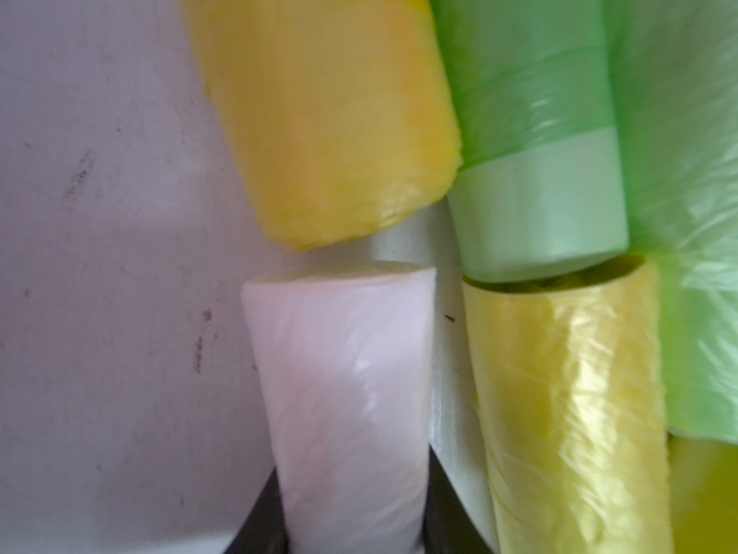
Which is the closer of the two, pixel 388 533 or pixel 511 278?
pixel 388 533

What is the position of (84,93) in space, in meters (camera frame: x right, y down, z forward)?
(-0.074, -0.044, 0.075)

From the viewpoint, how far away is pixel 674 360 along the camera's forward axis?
0.091 m

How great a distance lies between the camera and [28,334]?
76mm

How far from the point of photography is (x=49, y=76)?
7.3 cm

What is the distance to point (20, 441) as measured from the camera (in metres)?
0.078

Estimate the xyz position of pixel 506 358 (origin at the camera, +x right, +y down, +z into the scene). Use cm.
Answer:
(3.4, 1.9, 7.9)

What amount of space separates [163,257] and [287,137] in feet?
0.181

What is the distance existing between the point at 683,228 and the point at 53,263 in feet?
0.522

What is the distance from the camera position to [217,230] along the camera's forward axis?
86 millimetres

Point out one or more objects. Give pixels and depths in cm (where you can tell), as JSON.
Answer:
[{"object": "white roll", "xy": [337, 384]}, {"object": "yellow roll", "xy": [567, 408], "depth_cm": 7.5}]

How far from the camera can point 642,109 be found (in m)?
0.077

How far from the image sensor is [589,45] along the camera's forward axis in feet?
0.227

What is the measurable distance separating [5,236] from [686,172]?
0.549 feet

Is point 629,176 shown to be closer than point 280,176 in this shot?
No

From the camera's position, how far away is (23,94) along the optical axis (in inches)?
2.81

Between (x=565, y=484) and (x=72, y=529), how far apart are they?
0.133 meters
